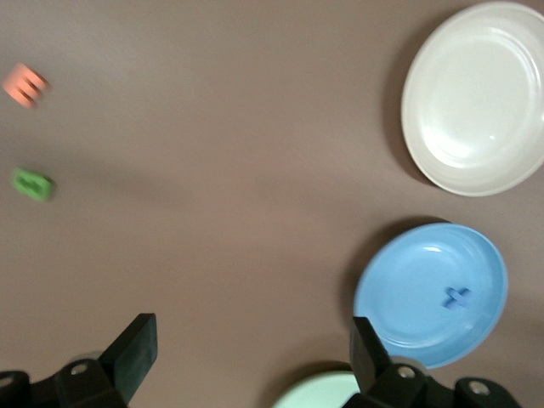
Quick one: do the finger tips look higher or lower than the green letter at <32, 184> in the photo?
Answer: Lower.
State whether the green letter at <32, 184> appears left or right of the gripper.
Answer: left
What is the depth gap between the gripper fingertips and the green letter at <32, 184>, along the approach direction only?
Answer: 177 mm.
